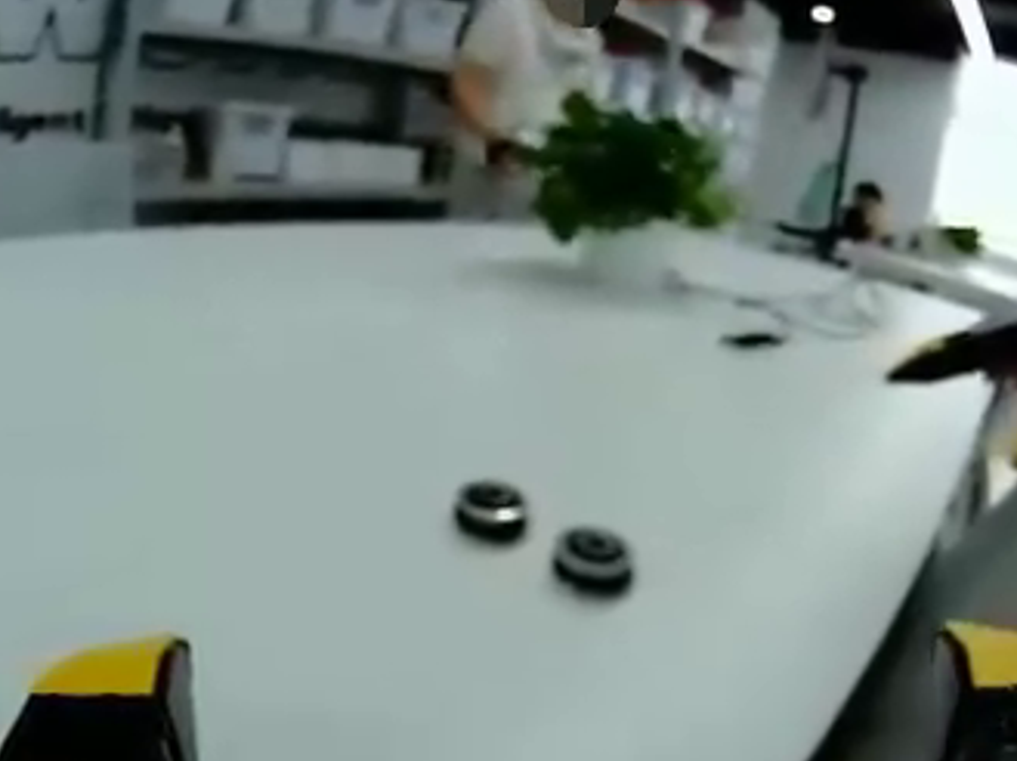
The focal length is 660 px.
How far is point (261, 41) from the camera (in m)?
1.927
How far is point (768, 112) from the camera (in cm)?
511.1
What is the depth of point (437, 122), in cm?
316.9
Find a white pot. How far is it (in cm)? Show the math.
Position in the image: (619, 258)
Edge pixels: (579, 256), (672, 256)
Apparent size = 672 - 579 = 93 px
True size ≈ 15.1 cm
Distance from the camera = focal length · true size / apparent size = 660 · 15.1 / 93 = 107.2 cm
